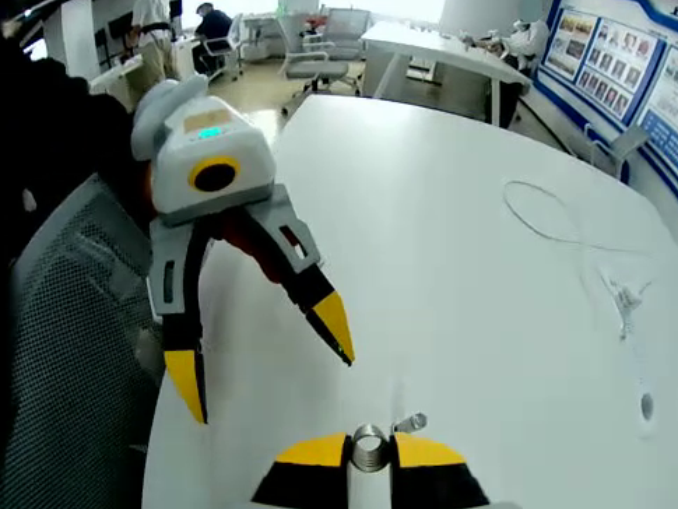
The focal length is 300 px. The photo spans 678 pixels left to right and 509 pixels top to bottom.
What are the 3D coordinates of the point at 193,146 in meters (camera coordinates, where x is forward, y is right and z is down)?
(0.117, -0.066, -0.051)

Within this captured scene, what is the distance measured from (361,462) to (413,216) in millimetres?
326

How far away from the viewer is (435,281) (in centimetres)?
31.1

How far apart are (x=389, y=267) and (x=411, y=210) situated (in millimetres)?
108

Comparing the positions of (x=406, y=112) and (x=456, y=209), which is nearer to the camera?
(x=456, y=209)

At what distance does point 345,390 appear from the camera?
0.765 feet

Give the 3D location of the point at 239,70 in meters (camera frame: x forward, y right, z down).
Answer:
(3.358, -1.424, -2.583)

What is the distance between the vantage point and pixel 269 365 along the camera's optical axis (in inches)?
9.67

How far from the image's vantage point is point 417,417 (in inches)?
6.51

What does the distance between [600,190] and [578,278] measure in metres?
0.425

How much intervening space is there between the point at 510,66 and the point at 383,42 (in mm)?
1137

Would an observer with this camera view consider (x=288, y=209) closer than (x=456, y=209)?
Yes

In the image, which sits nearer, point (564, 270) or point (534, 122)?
point (564, 270)

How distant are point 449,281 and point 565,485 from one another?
267mm

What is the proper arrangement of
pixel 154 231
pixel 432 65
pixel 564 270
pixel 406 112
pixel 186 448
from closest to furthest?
1. pixel 154 231
2. pixel 186 448
3. pixel 564 270
4. pixel 406 112
5. pixel 432 65

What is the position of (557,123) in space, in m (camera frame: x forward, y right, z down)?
(2.537, 2.474, -1.680)

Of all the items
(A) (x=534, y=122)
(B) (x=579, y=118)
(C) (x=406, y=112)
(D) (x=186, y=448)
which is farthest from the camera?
(A) (x=534, y=122)

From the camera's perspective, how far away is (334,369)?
24.5cm

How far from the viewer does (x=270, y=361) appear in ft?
0.815

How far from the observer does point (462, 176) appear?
45.5cm

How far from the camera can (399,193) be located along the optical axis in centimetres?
40.9

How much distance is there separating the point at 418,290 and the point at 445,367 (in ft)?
0.289

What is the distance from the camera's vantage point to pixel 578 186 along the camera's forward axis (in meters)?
0.506
